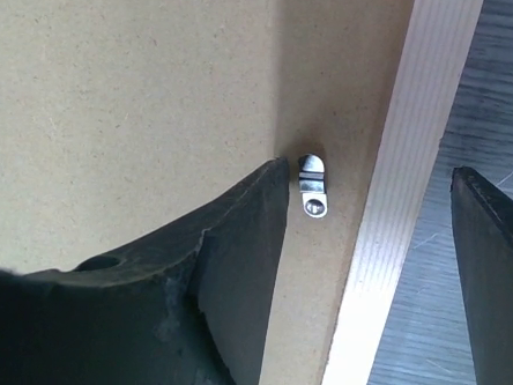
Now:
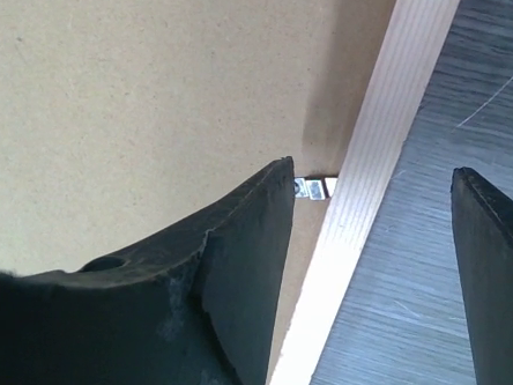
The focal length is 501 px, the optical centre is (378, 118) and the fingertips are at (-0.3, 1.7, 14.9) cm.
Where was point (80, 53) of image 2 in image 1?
[59, 87]
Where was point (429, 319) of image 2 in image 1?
[462, 375]
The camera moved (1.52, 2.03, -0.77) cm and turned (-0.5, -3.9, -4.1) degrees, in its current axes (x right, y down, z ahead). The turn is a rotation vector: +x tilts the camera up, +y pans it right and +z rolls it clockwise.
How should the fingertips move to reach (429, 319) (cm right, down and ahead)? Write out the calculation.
Match in image 1: (462, 375)
Lens distortion: small
With the camera's turn undone = (462, 375) rotated by (0.5, 3.9, 4.1) degrees = (478, 379)
Disparity in y = 379 - 319 = 60 px
Pixels from centre = 379 - 118 = 261 px
Depth = (focal length * move down - pixels from centre * move ahead) / disparity = (501 * 2.03 - 261 * (-0.77)) / 60 = (1017.03 - (-200.97)) / 60 = 1218 / 60 = 20.3 cm
Right of the camera = (x - centre x) * depth / focal length = (429 - 378) * 20.3 / 501 = 2.1 cm
Down from the camera = (y - centre y) * depth / focal length = (319 - 118) * 20.3 / 501 = 8.1 cm
Offset = (right, down, depth) - fingertips = (2.1, 8.1, 20.3) - (-0.3, 1.7, 14.9) = (2.4, 6.4, 5.4) cm
Between the fingers? no
